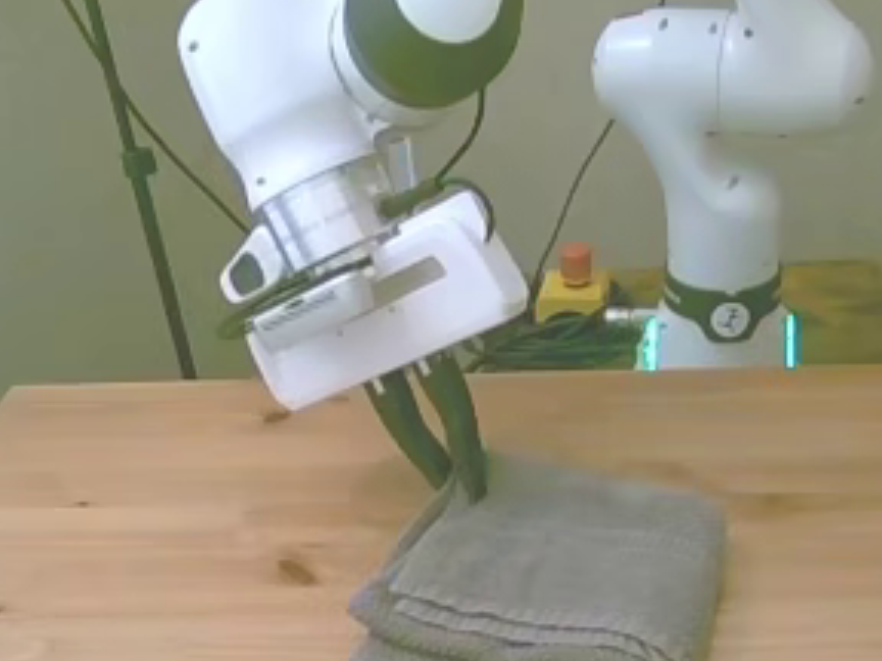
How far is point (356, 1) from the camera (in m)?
0.66
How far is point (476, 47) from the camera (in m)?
0.66
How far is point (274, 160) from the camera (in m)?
0.72
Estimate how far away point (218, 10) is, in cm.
70.0
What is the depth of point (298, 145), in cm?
71.8
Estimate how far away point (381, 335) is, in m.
0.76
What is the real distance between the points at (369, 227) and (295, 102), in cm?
8.3
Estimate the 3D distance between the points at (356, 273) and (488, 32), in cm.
16.7
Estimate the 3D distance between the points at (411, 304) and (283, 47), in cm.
16.6
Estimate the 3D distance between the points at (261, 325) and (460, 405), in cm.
14.5
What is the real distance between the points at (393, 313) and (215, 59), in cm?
17.9
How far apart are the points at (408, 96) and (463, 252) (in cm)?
9.3
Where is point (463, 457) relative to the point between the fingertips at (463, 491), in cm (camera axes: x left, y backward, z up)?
-0.2, 2.4, 2.2
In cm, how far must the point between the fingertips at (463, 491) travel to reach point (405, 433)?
5.5
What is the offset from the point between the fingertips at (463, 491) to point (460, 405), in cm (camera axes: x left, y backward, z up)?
0.0, 3.0, 5.6
